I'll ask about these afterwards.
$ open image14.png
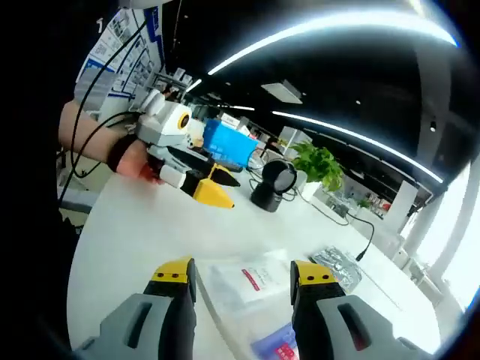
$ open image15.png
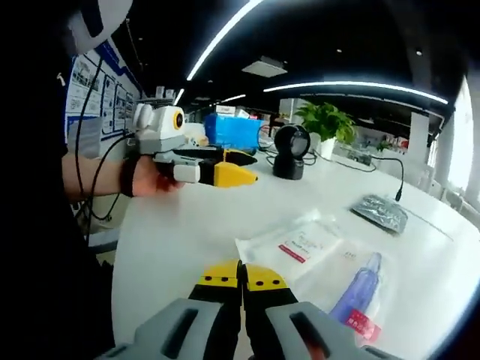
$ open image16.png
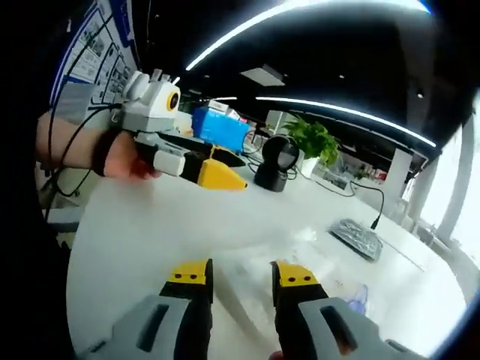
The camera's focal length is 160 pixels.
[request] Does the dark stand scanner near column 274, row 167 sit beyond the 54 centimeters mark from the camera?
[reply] no
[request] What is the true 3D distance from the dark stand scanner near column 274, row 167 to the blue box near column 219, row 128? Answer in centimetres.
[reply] about 34.1 centimeters
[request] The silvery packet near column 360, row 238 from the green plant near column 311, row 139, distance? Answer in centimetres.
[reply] about 61.8 centimeters
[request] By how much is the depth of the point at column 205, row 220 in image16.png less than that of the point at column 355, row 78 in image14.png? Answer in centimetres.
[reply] 157.0 centimeters
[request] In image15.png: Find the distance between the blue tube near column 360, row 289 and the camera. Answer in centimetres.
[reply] about 9.7 centimeters
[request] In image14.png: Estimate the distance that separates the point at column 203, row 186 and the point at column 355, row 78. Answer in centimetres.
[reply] about 300.1 centimeters
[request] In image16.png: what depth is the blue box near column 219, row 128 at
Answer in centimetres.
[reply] about 60.0 centimeters
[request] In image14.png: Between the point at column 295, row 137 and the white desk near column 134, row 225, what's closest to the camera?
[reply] the white desk near column 134, row 225
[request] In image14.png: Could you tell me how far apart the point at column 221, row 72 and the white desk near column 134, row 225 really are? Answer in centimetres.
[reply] about 555.7 centimeters
